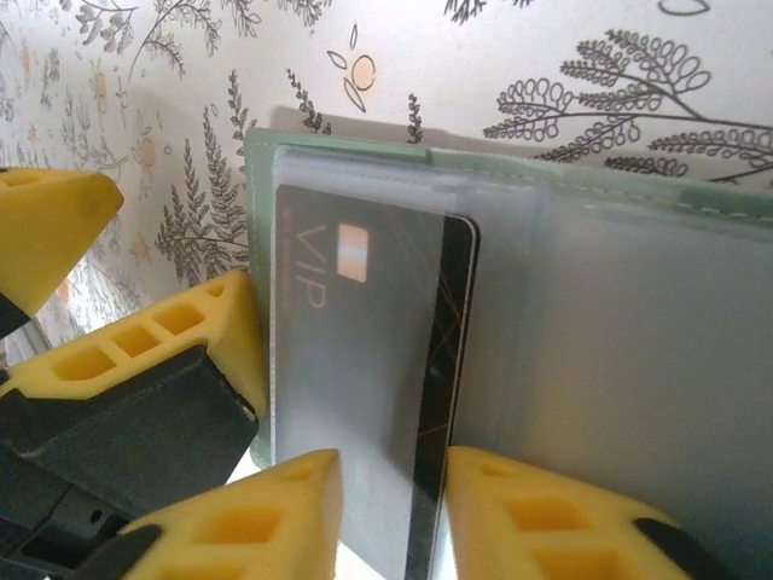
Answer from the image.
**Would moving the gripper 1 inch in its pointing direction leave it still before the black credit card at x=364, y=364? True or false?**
false

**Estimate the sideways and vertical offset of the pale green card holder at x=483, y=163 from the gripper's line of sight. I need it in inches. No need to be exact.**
right: 1 inch, up: 2 inches

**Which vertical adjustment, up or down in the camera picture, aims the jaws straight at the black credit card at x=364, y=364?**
up

